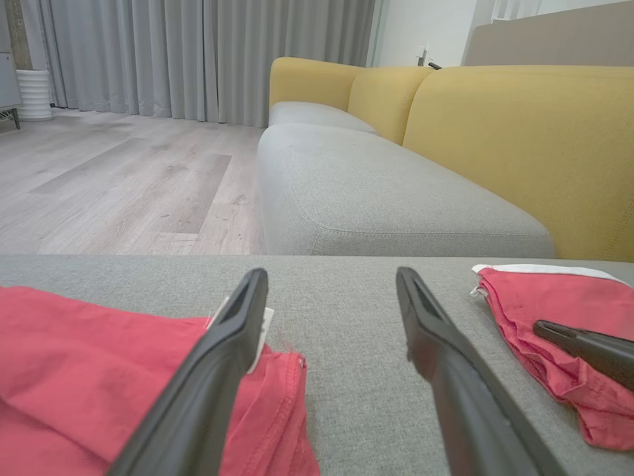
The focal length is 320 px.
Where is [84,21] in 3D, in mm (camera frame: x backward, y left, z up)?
(-2821, 2005, 1868)

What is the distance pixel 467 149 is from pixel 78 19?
3468 millimetres

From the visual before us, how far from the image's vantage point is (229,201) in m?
1.456

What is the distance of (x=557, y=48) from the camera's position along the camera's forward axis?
107.9cm

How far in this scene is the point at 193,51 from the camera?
9.985ft

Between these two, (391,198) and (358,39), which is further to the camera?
(358,39)

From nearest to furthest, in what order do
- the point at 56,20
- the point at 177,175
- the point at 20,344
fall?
the point at 20,344 → the point at 177,175 → the point at 56,20

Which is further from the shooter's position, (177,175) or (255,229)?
(177,175)

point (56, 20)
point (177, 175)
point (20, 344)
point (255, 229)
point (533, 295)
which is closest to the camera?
point (20, 344)

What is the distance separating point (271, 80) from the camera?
2.627m

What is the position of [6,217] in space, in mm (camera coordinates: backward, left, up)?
(-1097, 1055, 69)

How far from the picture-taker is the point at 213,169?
1.873 meters

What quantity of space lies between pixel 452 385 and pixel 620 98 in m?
0.818

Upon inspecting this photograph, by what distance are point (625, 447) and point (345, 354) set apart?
169 millimetres

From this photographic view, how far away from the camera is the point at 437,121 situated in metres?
1.252

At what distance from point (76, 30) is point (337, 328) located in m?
3.831

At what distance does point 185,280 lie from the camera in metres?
0.288

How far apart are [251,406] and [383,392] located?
85 millimetres

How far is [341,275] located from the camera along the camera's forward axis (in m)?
0.321

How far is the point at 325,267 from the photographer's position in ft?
1.100

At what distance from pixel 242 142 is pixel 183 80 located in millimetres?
1144

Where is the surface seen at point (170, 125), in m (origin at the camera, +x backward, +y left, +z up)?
(-2.916, 1.285, 0.991)

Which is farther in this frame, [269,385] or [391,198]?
[391,198]
